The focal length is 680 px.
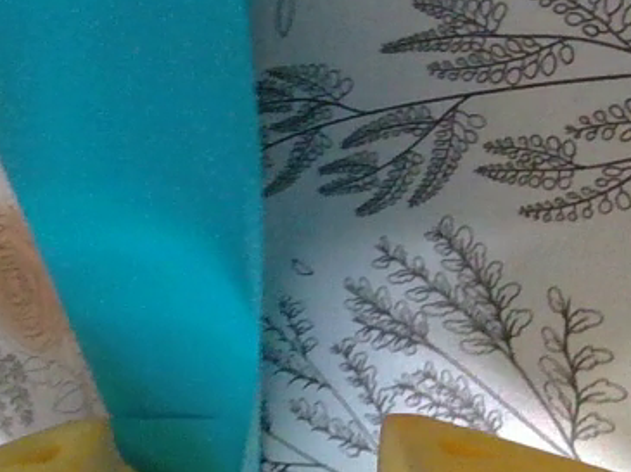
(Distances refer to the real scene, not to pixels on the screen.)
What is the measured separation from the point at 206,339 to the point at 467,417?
0.164 feet

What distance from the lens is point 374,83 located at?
0.332 feet

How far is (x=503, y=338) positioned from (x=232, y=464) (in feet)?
0.218

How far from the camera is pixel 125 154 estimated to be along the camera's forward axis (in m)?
0.123

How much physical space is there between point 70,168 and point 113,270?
0.074 feet

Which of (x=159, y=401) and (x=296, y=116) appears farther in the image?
(x=159, y=401)

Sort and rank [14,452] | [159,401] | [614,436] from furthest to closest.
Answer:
[159,401] > [614,436] > [14,452]

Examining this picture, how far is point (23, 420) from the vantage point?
19.4 centimetres

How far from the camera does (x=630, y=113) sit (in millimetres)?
85

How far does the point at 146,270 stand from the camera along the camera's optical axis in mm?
132

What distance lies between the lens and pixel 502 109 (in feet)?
0.304

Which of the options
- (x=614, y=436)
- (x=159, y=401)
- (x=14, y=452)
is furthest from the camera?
(x=159, y=401)

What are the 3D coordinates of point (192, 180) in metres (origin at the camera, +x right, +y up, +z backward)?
(-0.022, 0.010, -0.119)

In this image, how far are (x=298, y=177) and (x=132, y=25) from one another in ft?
0.128

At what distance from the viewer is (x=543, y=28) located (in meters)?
0.087

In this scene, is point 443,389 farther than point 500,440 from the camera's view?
Yes

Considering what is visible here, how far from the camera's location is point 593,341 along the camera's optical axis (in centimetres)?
9.6

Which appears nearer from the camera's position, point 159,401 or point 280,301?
point 280,301

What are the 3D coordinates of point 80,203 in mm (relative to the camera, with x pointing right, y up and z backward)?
(-48, 7, -133)

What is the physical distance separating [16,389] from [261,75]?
0.132 metres

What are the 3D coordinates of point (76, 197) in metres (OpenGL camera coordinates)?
(-0.048, 0.008, -0.132)

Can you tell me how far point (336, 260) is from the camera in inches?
4.54
